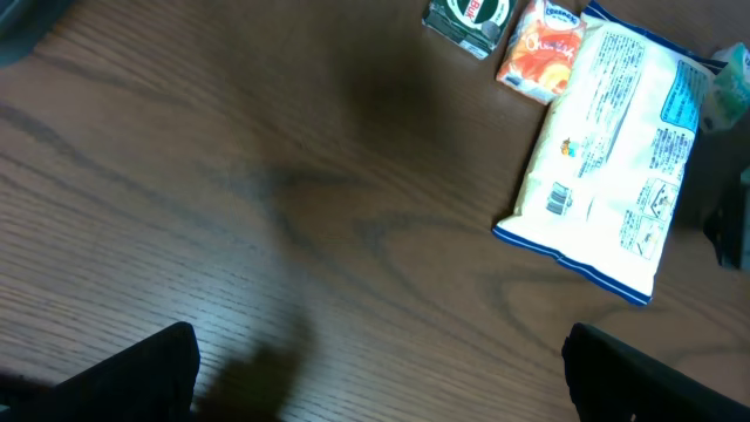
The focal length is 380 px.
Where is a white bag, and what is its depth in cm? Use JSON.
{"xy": [590, 218], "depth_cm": 29.3}
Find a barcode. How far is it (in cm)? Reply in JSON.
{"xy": [558, 198], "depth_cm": 29.5}
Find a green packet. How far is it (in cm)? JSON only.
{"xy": [470, 21], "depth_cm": 29.0}
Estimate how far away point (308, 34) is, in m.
0.285
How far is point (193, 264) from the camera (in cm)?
25.6
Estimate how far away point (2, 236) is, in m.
0.230
